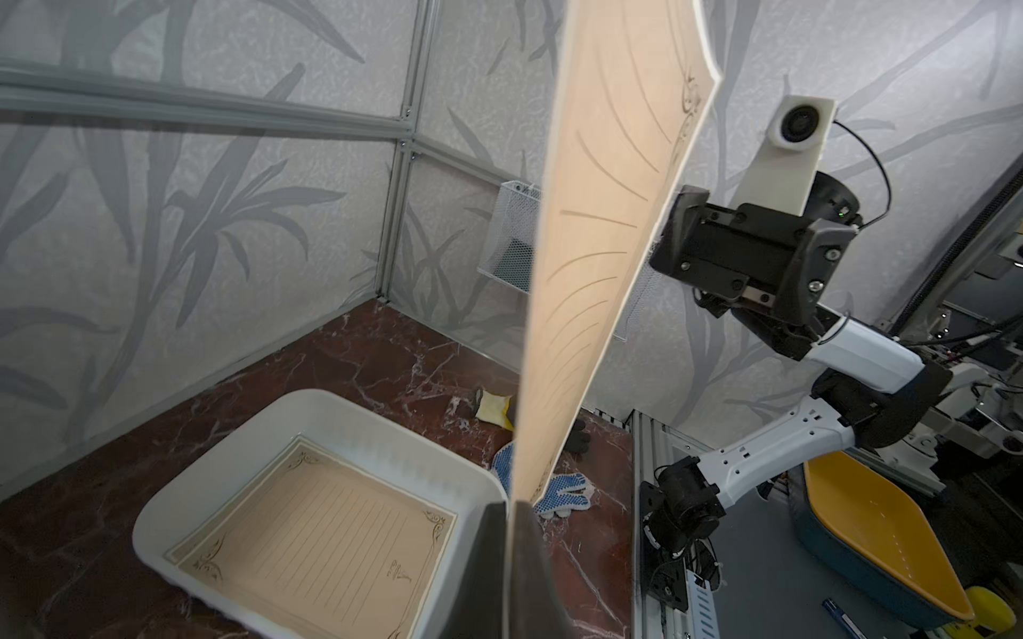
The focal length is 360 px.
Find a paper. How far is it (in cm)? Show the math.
Location: (321, 549)
Opposite edges: (230, 501), (423, 598)
Apparent size = √((423 − 230)² + (598 − 501)²) = 216 px
True size ≈ 26.2 cm
Distance from the camera = focal length × true size ÷ apparent size = 360 × 26.2 ÷ 216 = 43.7 cm
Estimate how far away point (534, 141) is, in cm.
75.7
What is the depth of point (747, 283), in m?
0.282
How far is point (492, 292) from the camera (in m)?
0.905
